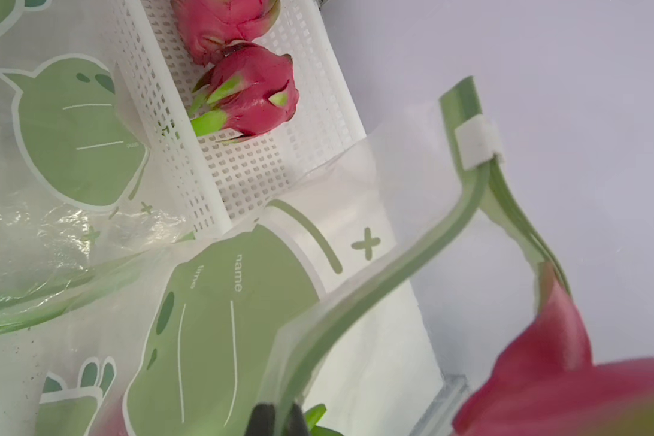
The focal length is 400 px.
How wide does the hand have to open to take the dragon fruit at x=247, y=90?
Around 10.8 cm.
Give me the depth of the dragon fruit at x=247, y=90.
Around 40.8 cm.
